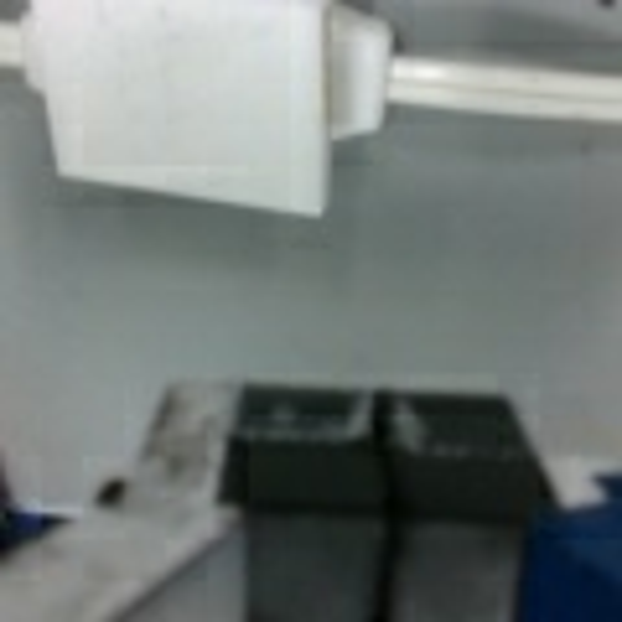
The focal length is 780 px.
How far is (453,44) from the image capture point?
13.2 cm

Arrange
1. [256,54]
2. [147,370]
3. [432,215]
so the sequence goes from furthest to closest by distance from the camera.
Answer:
[147,370]
[432,215]
[256,54]

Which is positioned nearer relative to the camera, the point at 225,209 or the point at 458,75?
the point at 458,75

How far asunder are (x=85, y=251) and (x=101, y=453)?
54mm

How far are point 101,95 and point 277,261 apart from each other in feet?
0.167

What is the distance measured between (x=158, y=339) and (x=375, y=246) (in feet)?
0.170

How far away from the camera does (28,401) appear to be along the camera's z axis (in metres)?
0.180

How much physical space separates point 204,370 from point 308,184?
6.7 centimetres

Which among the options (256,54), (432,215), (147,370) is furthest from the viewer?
(147,370)

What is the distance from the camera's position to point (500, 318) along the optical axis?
0.525ft

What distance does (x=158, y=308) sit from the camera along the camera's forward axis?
16.4 cm

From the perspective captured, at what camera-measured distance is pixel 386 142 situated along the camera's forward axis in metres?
0.142

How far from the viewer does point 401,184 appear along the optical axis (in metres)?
0.146

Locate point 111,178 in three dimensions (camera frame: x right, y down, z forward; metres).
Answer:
(-0.035, -0.024, 0.123)

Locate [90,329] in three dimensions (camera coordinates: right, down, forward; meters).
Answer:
(-0.052, -0.001, 0.168)

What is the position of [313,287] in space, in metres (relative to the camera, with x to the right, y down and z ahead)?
(-0.005, -0.010, 0.159)

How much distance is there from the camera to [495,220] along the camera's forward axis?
0.149 meters

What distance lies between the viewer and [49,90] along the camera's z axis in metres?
0.118

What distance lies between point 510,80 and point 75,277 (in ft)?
0.306

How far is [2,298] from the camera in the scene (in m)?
0.165

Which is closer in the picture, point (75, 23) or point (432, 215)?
point (75, 23)

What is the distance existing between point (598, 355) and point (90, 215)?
0.106 metres

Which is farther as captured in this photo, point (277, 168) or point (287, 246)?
point (287, 246)
